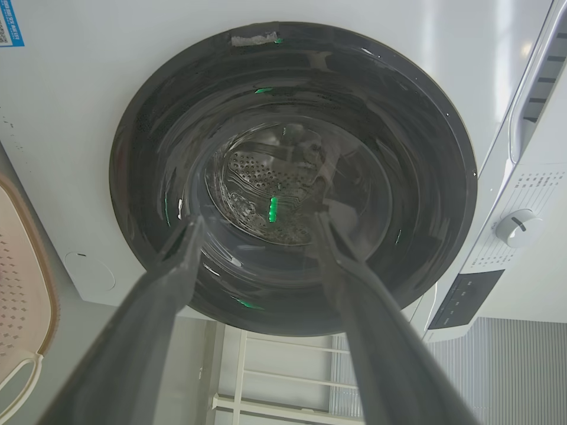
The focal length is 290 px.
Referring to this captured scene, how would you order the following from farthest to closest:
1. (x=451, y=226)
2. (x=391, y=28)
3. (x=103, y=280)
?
1. (x=103, y=280)
2. (x=451, y=226)
3. (x=391, y=28)

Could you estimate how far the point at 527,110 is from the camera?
358 millimetres

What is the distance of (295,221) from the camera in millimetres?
522

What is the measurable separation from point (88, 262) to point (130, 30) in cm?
47.0

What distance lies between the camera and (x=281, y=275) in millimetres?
538

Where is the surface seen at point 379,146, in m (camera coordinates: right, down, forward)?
(0.119, -0.083, 0.366)

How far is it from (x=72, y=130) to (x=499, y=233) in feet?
2.211

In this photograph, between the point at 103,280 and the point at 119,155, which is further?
the point at 103,280

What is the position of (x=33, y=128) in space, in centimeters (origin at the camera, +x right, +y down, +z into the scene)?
(-39.0, -13.1, 41.2)

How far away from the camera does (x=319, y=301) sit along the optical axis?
20.45 inches

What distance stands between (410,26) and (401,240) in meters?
0.276

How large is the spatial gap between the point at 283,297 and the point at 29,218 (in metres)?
0.412

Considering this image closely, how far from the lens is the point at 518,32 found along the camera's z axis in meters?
0.305

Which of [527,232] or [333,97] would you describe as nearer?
[333,97]

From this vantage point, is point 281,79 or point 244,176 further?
point 244,176

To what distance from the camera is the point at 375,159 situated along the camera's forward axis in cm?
38.4

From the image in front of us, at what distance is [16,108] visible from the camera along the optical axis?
1.295 feet

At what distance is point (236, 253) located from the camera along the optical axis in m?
0.537

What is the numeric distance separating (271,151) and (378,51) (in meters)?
0.205

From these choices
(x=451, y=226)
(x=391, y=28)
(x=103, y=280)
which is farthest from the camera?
(x=103, y=280)

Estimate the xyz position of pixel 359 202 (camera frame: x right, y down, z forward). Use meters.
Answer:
(0.116, -0.016, 0.454)

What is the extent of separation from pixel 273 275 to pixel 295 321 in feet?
0.307

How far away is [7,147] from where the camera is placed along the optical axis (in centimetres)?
43.8
